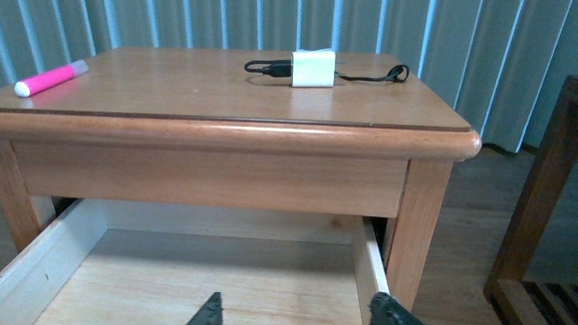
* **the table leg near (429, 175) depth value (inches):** 14.2
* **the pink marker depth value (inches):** 15.9
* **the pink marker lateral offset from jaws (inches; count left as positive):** 9.7
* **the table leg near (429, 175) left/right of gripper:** right
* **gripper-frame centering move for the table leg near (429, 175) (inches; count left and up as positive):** [-5.7, -3.2]
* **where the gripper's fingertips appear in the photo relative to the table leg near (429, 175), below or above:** below
